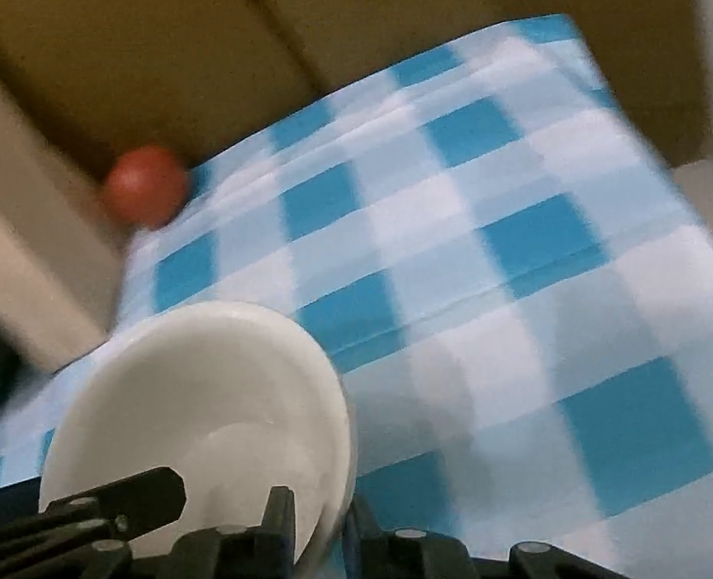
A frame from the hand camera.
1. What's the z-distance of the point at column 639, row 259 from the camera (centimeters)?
about 25.4 cm
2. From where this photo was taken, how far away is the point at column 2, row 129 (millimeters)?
about 364 mm
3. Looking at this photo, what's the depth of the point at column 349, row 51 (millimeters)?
about 447 mm
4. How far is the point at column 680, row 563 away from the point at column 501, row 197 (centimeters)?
about 21.4 cm
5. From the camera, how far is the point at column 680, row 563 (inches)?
about 6.6 in
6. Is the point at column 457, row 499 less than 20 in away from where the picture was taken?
yes
